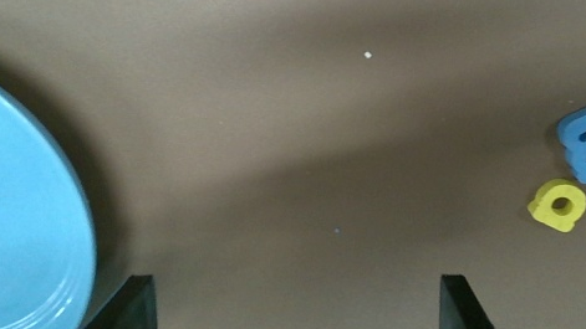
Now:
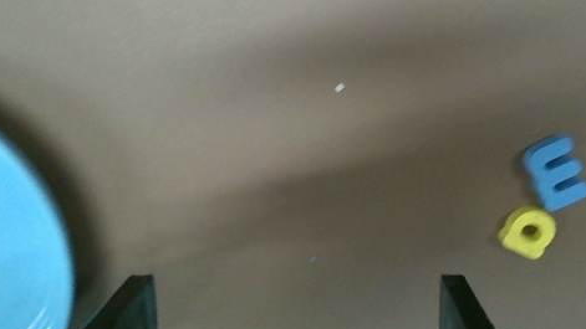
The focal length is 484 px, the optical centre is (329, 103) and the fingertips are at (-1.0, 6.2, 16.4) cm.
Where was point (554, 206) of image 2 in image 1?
out of view
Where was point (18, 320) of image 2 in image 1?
[40, 289]
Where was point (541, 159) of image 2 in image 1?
[576, 130]
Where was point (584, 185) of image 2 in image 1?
out of view
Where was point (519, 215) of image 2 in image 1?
[550, 189]
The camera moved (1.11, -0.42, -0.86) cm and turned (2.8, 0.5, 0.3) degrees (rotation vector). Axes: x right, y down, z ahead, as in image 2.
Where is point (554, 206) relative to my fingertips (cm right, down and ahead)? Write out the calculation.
Match in image 1: out of view, so can't triangulate
Estimated depth ≈ 24.8 cm
Right of the camera = (x - centre x) · depth / focal length = (554 - 329) · 24.8 / 484 = 11.5 cm
Down from the camera = (y - centre y) · depth / focal length = (206 - 103) · 24.8 / 484 = 5.3 cm
Offset = (right, down, depth) - fingertips = (11.5, 5.3, 24.8) - (-1.0, 6.2, 16.4) = (12.5, -0.9, 8.4) cm
Between the fingers? no
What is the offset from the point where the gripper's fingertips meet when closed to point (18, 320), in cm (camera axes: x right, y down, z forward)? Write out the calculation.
Match in image 1: (40, 289)
Lens distortion: small, but the shift is too small to rely on once the turn is undone
Estimated depth ≈ 25.3 cm
Right of the camera ≈ -16.5 cm
Down from the camera ≈ 11.5 cm
Offset = (right, down, depth) - fingertips = (-16.5, 11.5, 25.3) - (-1.0, 6.2, 16.4) = (-15.5, 5.3, 8.9) cm
Between the fingers? no
